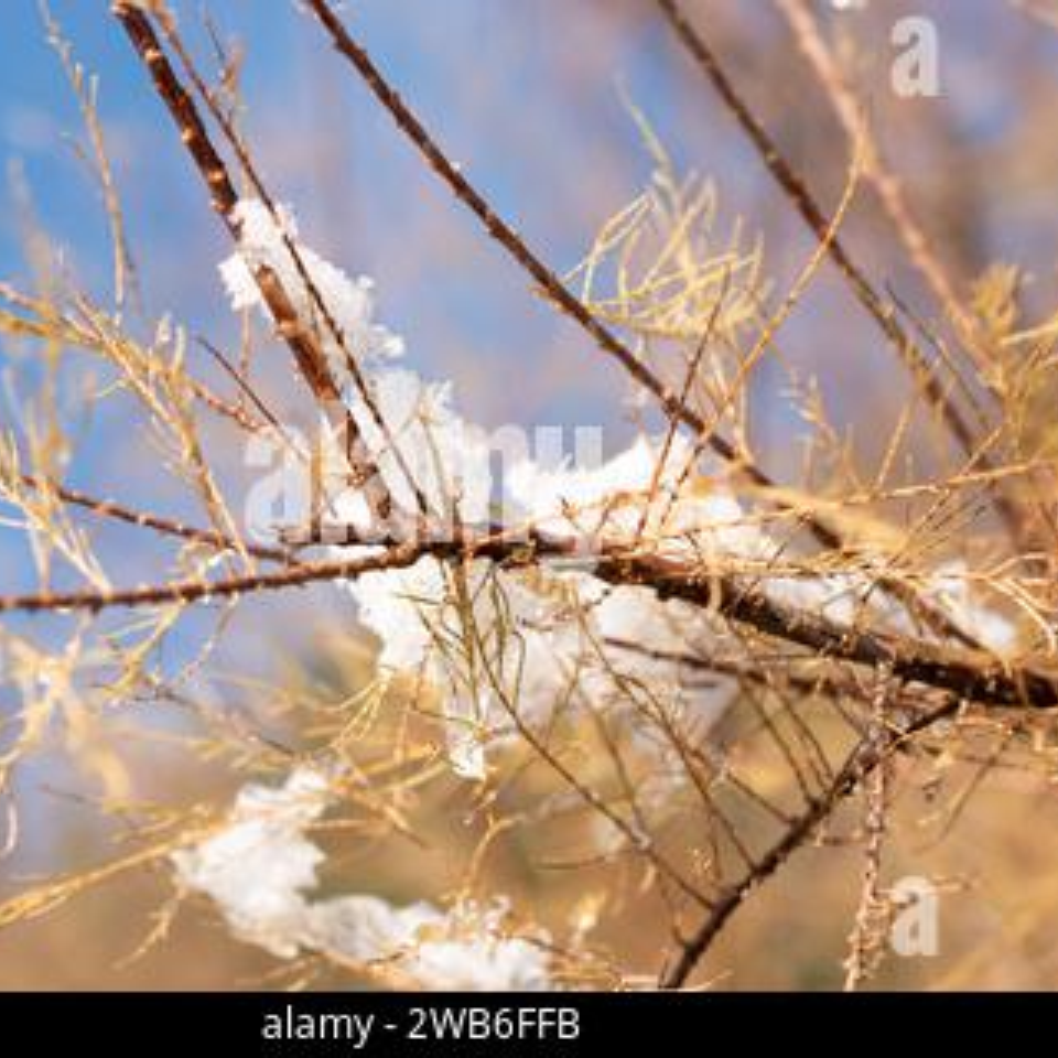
For a two-finger grasp, how wide is the brown branch near (x=798, y=838) (cm)? Answer in JSON.
Answer:
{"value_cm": 0.3}
depth of the brown branch near (x=798, y=838)
I need it in cm. Answer in JSON.
Answer:
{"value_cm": 36.6}
